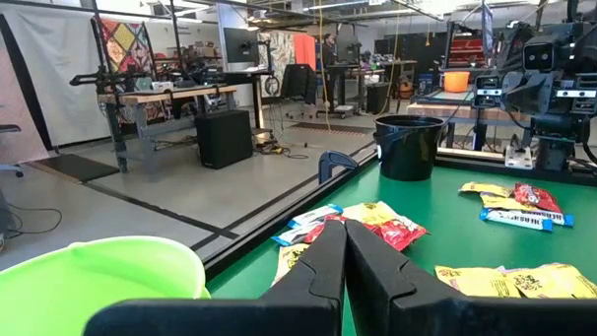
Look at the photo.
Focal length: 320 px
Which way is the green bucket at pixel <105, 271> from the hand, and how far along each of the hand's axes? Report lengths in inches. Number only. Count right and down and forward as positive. (-7.1, +3.9, +4.5)
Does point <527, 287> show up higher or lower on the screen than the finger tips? lower
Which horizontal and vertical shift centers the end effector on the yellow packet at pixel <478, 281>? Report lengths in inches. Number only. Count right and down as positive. (+6.4, +6.5)
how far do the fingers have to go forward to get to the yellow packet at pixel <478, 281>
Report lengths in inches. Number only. 7.5
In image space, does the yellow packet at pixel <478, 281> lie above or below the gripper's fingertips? below
